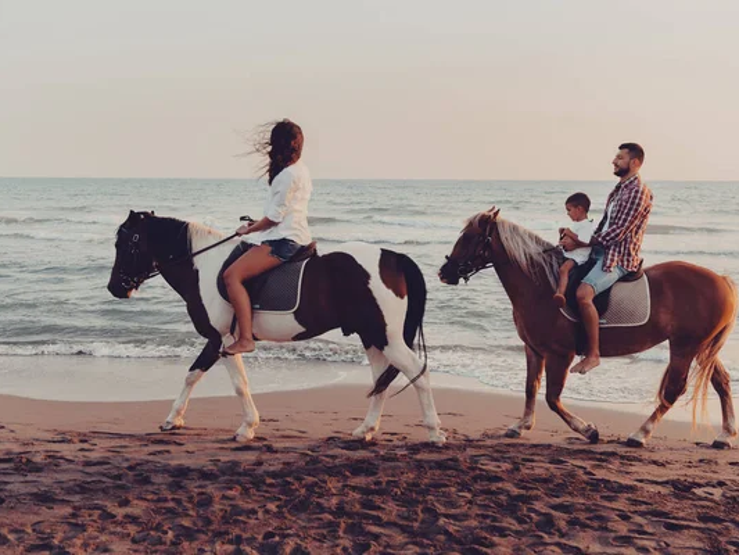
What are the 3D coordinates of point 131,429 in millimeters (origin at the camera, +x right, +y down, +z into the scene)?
(-2012, 1281, 6909)

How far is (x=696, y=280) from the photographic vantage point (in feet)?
20.8

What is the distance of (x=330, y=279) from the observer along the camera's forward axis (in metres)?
6.17

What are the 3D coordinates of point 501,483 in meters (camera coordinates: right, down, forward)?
(0.84, 1.31, 5.19)

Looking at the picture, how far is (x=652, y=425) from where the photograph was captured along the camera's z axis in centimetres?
660

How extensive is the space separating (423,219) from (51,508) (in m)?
32.9

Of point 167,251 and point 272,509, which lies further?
point 167,251

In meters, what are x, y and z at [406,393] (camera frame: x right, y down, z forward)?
(0.41, 1.27, 8.93)

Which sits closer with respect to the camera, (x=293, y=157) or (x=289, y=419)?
(x=293, y=157)

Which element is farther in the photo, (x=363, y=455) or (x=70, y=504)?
(x=363, y=455)

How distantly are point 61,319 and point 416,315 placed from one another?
30.0ft

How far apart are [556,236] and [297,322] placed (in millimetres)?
24504

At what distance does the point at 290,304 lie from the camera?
20.3ft

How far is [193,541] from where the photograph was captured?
14.1ft

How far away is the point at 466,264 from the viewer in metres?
6.28

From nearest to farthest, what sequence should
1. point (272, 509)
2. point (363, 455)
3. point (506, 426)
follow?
point (272, 509) → point (363, 455) → point (506, 426)

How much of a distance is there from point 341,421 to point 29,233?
26.3 meters

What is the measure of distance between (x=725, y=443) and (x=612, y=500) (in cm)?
221

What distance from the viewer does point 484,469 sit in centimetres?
548

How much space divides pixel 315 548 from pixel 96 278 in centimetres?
1552

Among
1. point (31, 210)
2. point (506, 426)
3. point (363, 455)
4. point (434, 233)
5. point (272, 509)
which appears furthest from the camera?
point (31, 210)

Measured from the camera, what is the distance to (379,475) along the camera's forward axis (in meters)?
5.37

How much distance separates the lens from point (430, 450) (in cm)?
611
